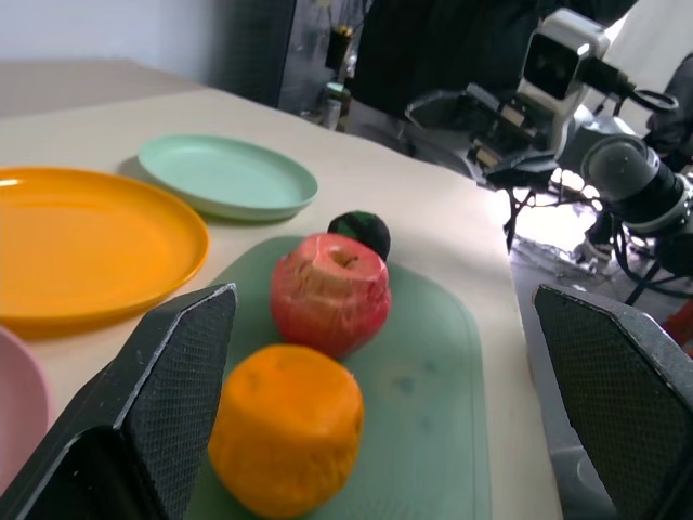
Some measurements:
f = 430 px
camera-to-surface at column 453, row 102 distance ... 32.4 cm
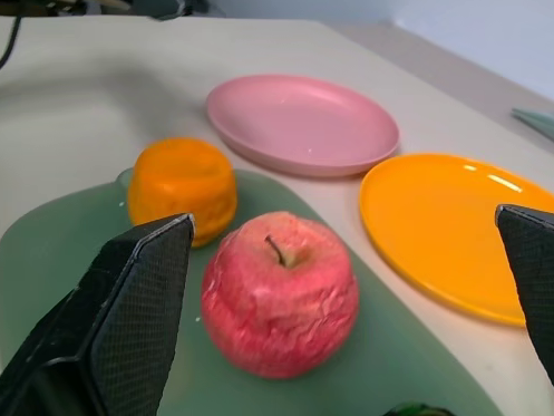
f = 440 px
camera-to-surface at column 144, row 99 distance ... 45.8 cm
